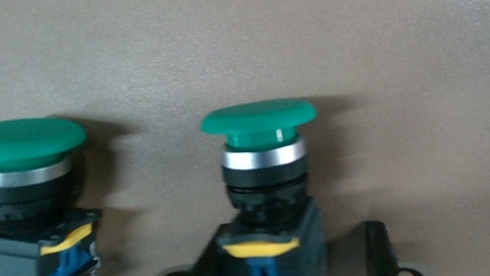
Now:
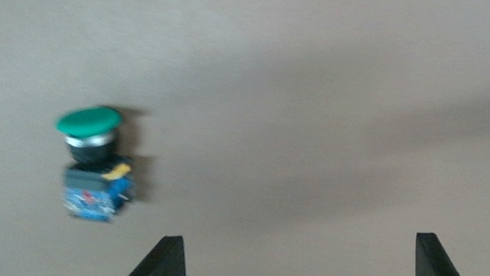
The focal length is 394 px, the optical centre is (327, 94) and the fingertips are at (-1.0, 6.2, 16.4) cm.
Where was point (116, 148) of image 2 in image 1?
[75, 194]
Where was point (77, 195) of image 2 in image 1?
out of view
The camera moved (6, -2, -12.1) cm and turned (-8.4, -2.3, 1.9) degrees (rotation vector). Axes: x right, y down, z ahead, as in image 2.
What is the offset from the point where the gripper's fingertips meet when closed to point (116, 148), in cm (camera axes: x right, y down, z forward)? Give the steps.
Same point in image 1: (75, 194)
Lens distortion: small, but the parallax is too slight for a reliable depth
Depth by eye ≈ 29.5 cm
Right of the camera = (x − centre x) × depth / focal length = (116 − 327) × 29.5 / 394 = -15.8 cm
Down from the camera = (y − centre y) × depth / focal length = (148 − 94) × 29.5 / 394 = 4.0 cm
Offset = (right, down, depth) − fingertips = (-15.8, 4.0, 29.5) − (-1.0, 6.2, 16.4) = (-14.8, -2.2, 13.1) cm
Between the fingers? no
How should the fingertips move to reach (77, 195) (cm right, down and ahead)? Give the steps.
Same point in image 1: out of view, so can't triangulate
Depth by eye ≈ 28.1 cm
Right of the camera ≈ -18.0 cm
Down from the camera ≈ 7.3 cm
Offset = (right, down, depth) − fingertips = (-18.0, 7.3, 28.1) − (-1.0, 6.2, 16.4) = (-17.0, 1.1, 11.7) cm
Between the fingers? no
